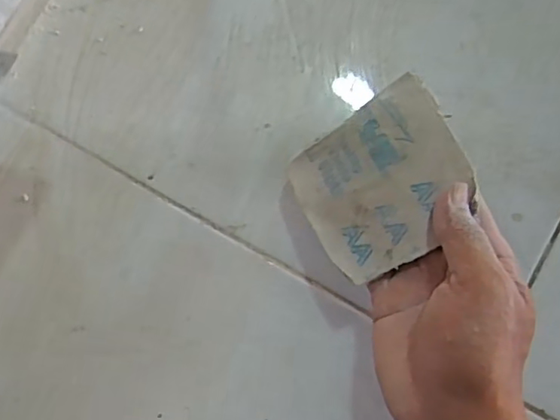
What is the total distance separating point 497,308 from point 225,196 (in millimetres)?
204

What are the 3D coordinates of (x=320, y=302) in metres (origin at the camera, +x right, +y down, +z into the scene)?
(0.027, 0.062, 0.388)

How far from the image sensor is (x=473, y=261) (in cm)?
27.2

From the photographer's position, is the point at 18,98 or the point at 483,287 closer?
the point at 483,287

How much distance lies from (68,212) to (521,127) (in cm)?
31.9

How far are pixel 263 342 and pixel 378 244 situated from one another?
0.361ft

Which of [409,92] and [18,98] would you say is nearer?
[409,92]

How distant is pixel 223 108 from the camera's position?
1.342 feet

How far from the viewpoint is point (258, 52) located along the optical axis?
1.360ft

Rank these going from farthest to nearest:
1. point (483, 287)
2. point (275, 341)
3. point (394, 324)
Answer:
point (275, 341), point (394, 324), point (483, 287)

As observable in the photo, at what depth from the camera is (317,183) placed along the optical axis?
13.87 inches

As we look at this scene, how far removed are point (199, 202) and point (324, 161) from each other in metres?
0.101

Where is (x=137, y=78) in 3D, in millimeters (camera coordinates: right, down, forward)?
(-102, -94, 418)

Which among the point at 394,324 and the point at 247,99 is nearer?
the point at 394,324

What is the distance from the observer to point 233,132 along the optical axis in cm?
40.7

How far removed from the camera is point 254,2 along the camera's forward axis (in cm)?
42.0

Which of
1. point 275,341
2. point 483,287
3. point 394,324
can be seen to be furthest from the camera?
point 275,341

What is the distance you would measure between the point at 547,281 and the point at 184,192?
0.825ft

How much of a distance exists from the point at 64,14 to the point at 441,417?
0.368 m

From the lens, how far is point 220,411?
378mm

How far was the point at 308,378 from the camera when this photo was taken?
14.89 inches

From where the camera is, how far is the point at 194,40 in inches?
16.42

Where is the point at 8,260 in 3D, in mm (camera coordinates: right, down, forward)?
(-186, 34, 398)
